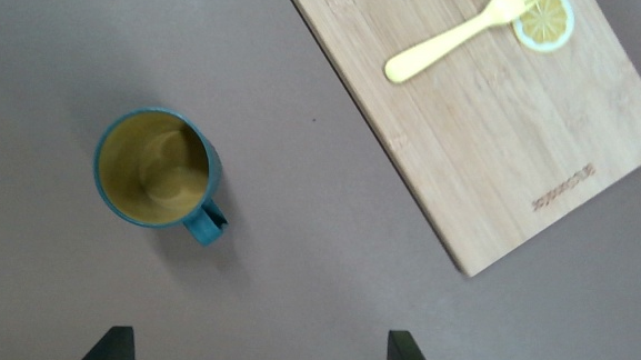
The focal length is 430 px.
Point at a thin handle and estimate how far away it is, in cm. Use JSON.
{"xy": [410, 62], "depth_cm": 38.1}
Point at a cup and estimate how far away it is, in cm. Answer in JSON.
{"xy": [156, 166], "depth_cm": 38.7}
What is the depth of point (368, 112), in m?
0.387
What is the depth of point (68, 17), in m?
0.382
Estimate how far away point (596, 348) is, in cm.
42.2
